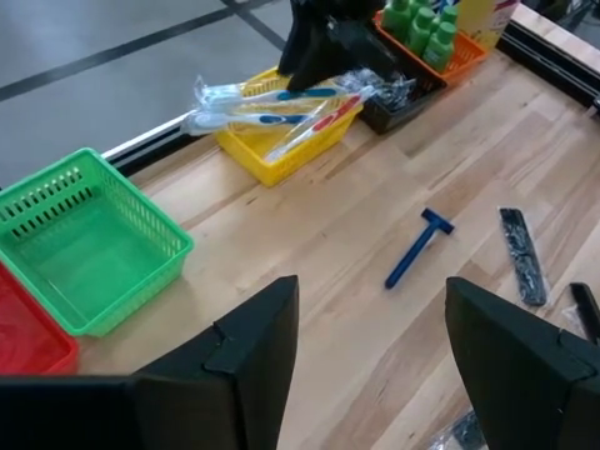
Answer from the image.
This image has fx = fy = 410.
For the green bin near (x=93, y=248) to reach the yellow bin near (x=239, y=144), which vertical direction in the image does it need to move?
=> Up.
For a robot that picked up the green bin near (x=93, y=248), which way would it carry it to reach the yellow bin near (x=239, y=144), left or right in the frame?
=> Right.
